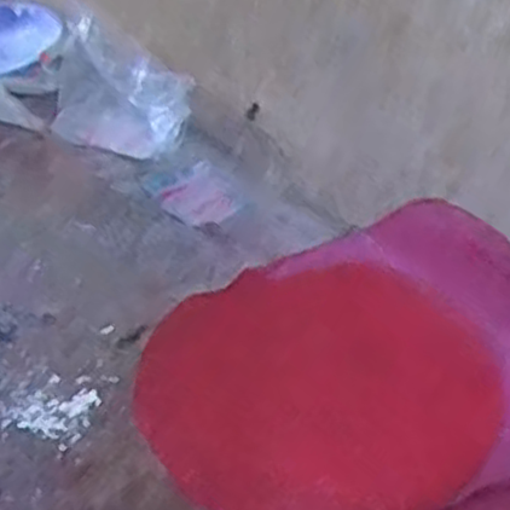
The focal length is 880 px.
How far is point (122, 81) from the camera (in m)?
1.088
